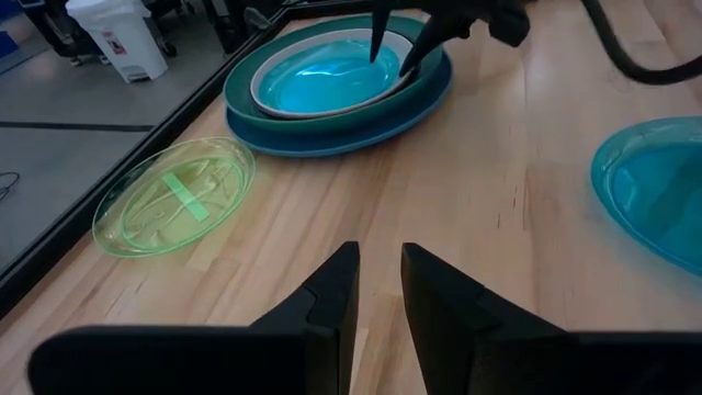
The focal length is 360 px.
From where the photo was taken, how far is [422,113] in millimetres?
335

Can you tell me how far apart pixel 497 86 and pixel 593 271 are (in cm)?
22.7

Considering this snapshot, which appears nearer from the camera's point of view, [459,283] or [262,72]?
[459,283]

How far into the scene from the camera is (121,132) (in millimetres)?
2512

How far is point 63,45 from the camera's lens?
11.629ft

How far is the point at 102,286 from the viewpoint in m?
0.286

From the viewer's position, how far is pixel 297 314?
6.3 cm

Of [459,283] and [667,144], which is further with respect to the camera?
[667,144]

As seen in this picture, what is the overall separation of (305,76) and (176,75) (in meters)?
3.177

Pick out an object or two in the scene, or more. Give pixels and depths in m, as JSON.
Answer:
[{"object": "mid-table cyan plate", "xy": [658, 188], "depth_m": 0.247}, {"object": "top cyan plate", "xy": [383, 80], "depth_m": 0.376}]

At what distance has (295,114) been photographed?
13.20 inches

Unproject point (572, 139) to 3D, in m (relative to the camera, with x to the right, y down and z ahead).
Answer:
(0.185, -0.052, 0.299)

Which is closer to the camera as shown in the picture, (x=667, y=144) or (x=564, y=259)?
(x=564, y=259)

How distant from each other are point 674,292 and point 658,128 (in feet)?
0.484

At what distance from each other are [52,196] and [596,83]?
8.829ft

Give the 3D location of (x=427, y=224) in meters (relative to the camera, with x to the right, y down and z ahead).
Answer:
(0.055, 0.017, 0.267)

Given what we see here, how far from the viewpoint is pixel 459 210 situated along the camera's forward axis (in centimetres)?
27.1

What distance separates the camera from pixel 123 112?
274.8 centimetres
